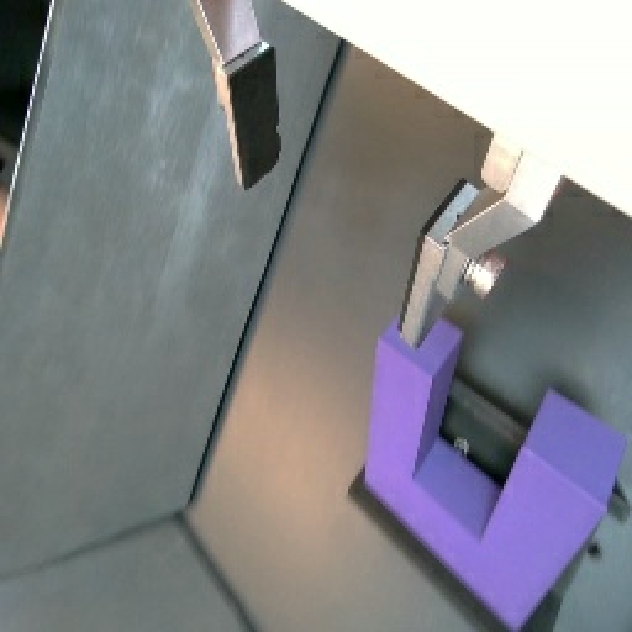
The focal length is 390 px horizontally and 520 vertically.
Distance of point (85, 351) from the lens in millimetres? -> 338 millimeters
Who is nearer to the camera, point (109, 344) or point (598, 309)? -> point (598, 309)
Looking at this photo, what's the depth of point (114, 28) in millimetres? -> 296 millimeters
